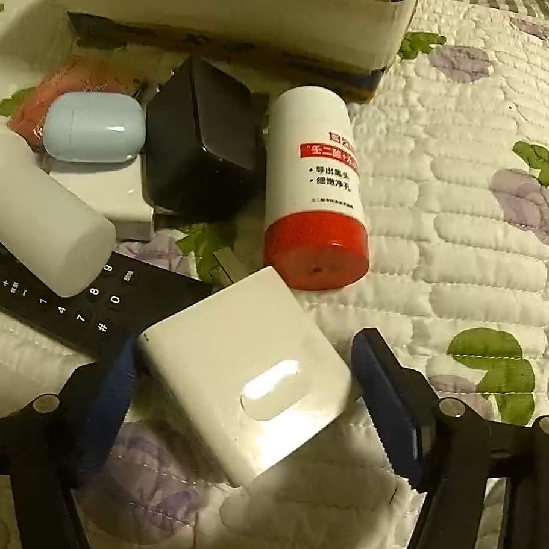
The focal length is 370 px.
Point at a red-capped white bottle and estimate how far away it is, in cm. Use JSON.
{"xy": [314, 185], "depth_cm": 11.7}
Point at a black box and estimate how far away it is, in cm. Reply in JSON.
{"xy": [199, 149], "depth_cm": 13.1}
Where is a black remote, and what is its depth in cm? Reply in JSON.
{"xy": [58, 293], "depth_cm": 11.7}
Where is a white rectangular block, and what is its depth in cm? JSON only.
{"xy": [244, 390], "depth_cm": 9.1}
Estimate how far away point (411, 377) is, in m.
0.09
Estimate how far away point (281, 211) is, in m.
0.12
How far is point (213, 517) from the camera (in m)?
0.09
